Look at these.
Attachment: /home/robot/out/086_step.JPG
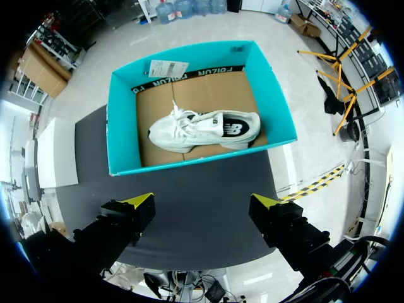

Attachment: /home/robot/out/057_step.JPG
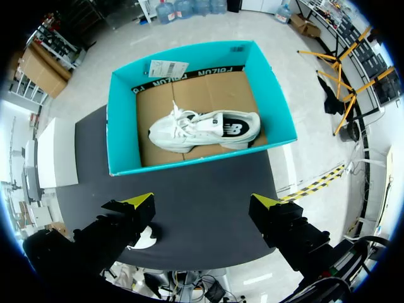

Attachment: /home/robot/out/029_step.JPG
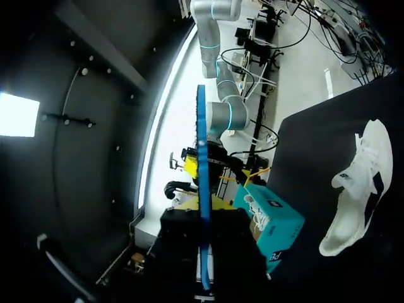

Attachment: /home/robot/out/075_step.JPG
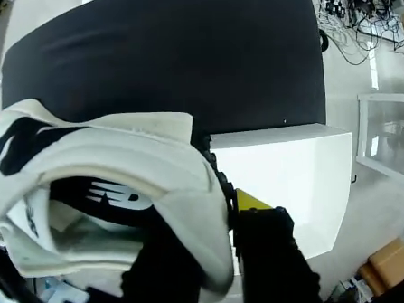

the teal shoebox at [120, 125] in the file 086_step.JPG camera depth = 30.5 cm
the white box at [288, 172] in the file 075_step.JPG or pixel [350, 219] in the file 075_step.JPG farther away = pixel [350, 219] in the file 075_step.JPG
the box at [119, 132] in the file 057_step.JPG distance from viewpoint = 29.8 cm
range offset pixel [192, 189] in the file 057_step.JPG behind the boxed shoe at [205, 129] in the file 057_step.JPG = 9.2 cm
